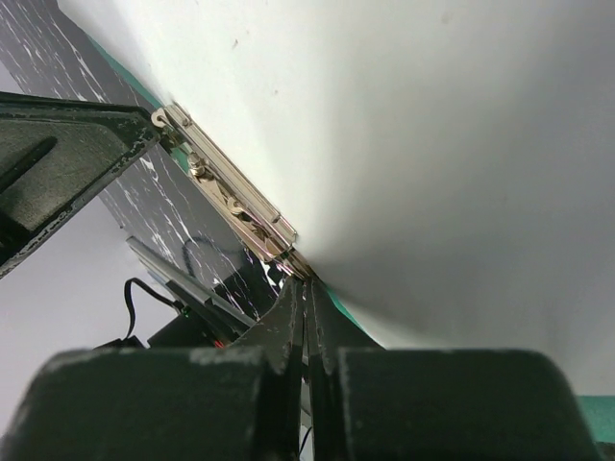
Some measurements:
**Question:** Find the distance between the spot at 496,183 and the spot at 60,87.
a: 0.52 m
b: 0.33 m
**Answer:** b: 0.33 m

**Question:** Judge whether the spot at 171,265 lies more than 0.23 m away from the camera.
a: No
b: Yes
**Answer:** b: Yes

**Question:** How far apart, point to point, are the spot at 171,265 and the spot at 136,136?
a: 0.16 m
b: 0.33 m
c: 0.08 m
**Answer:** b: 0.33 m

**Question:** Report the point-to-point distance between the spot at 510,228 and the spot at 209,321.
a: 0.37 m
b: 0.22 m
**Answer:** a: 0.37 m

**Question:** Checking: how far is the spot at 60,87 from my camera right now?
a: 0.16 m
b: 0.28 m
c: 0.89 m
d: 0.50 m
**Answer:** b: 0.28 m

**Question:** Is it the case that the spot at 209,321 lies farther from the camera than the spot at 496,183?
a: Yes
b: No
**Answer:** a: Yes

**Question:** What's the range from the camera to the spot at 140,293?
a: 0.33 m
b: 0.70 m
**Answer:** b: 0.70 m

